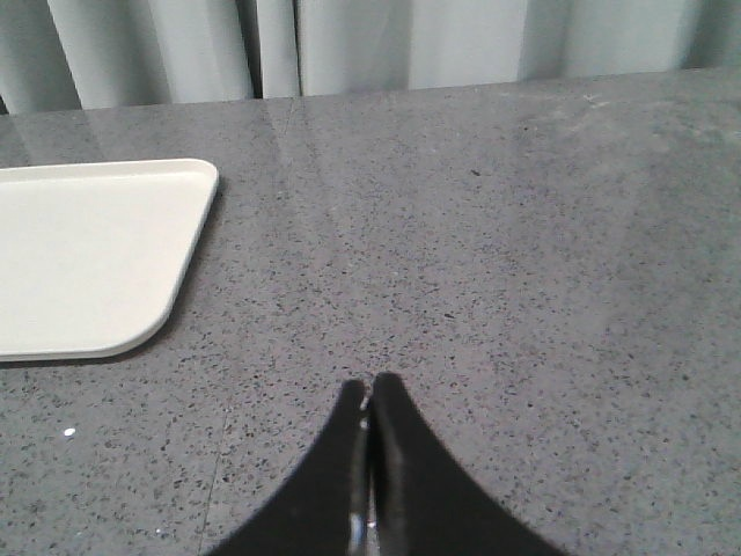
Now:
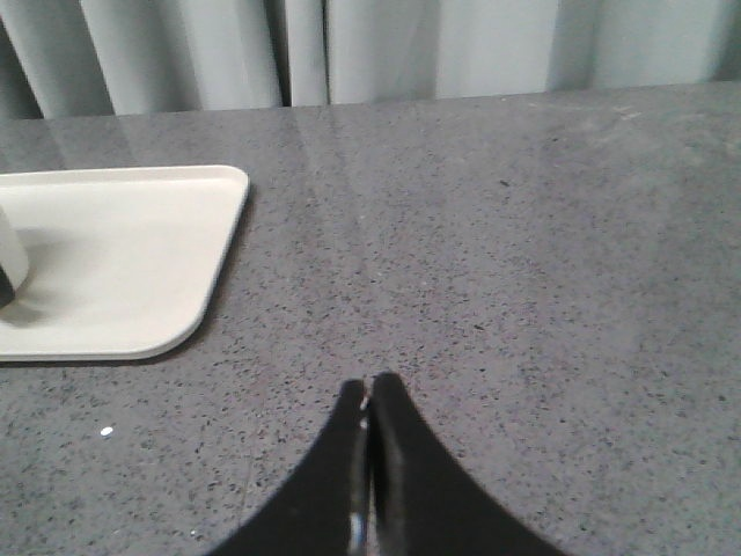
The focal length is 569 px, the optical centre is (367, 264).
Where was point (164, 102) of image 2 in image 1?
[133, 96]
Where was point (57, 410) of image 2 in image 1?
[18, 412]
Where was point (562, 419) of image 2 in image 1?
[529, 404]
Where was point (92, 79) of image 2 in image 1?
[57, 74]
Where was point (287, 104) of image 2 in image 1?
[259, 96]
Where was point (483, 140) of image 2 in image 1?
[454, 130]
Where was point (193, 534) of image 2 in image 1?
[158, 533]
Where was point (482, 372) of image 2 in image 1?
[451, 359]
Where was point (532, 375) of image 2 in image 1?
[500, 361]
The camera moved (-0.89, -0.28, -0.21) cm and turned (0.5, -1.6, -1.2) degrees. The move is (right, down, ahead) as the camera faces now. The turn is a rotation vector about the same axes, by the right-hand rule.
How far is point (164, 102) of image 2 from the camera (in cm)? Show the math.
In image 1: (133, 96)
Lens distortion: small
Corrected for the turn = (133, 96) rotated by (-0.5, 1.6, 1.2) degrees = (155, 99)
Shift in x = 155 - 164 = -9 px, too small to triangulate
Depth by eye ~ 65.0 cm
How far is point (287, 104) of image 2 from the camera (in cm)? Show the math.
In image 1: (259, 96)
Lens distortion: small
Corrected for the turn = (259, 96) rotated by (-0.5, 1.6, 1.2) degrees = (279, 100)
Shift in x = 279 - 287 = -8 px, too small to triangulate
Depth by eye ~ 64.2 cm
